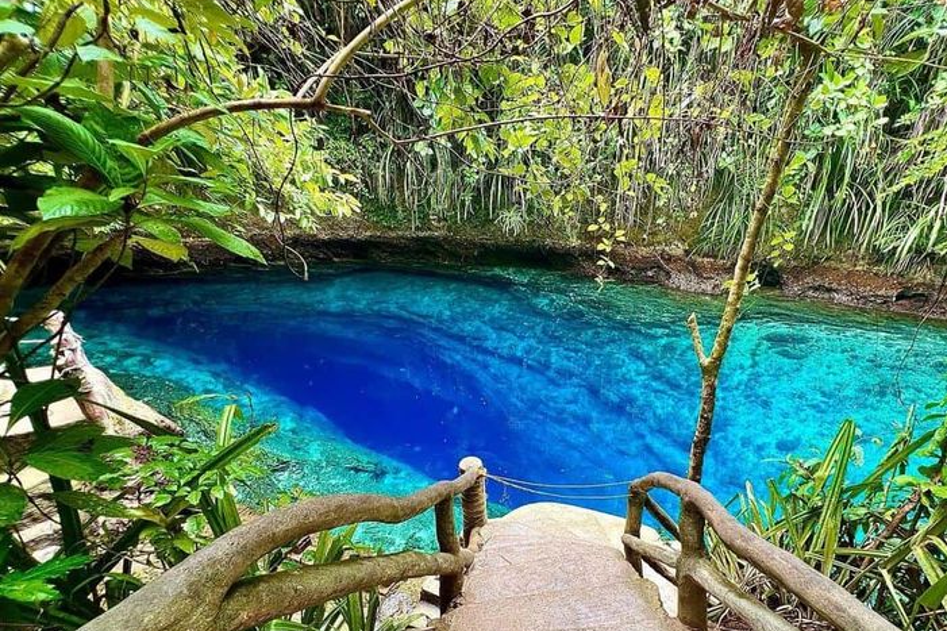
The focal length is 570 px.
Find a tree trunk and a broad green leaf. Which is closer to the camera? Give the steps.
Tree trunk: at (743, 262), depth ≈ 339.8 cm
Broad green leaf: at (73, 141), depth ≈ 119.6 cm
Compare the depths: 119.6 < 339.8
Closer: broad green leaf
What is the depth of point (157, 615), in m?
1.192
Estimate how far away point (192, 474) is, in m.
1.821
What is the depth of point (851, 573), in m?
3.047
